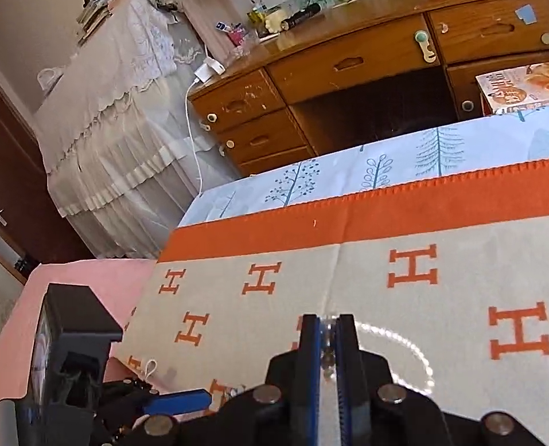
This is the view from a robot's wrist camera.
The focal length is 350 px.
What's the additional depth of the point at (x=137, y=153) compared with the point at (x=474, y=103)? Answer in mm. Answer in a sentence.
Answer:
Subtracting the depth of the point at (x=474, y=103) from that of the point at (x=137, y=153) gives 570 mm.
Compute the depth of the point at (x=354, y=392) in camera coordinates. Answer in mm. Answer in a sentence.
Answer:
The estimated depth of the point at (x=354, y=392) from the camera is 75 mm.
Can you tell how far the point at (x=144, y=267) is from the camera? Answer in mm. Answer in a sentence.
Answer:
The camera's distance to the point at (x=144, y=267) comes out to 890 mm.
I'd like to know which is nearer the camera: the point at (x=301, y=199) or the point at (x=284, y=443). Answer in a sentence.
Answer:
Weighing the point at (x=301, y=199) against the point at (x=284, y=443) for camera distance, the nearer is the point at (x=284, y=443).
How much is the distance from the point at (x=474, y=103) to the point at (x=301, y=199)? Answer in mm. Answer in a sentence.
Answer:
The 3D distance between the point at (x=474, y=103) and the point at (x=301, y=199) comes to 669 mm.
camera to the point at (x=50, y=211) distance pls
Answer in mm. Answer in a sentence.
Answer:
From where the picture was taken, the point at (x=50, y=211) is about 2863 mm away.
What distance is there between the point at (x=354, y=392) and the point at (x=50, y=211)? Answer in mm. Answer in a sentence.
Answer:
Between the point at (x=354, y=392) and the point at (x=50, y=211), the distance is 3541 mm.
